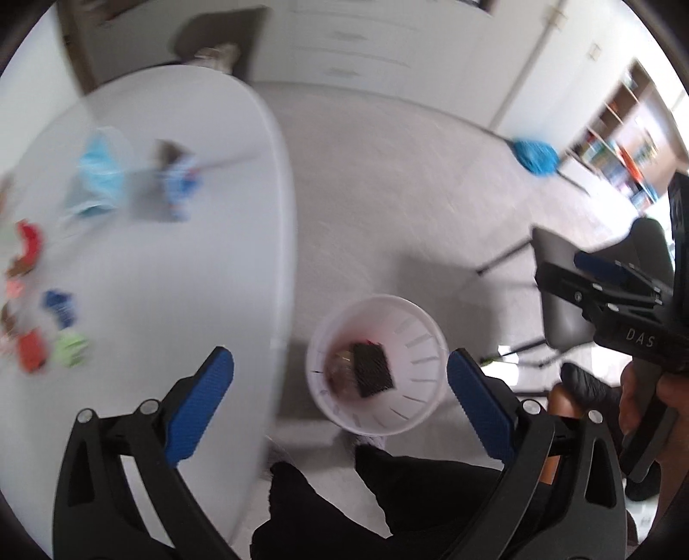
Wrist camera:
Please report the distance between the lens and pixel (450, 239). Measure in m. 1.209 m
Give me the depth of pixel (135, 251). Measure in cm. 22.9 cm
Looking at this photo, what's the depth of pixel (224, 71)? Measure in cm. 58.3 cm
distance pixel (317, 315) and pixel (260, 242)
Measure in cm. 76.5 cm
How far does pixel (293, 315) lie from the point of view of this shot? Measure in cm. 98.4 cm
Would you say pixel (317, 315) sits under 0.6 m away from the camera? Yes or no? no
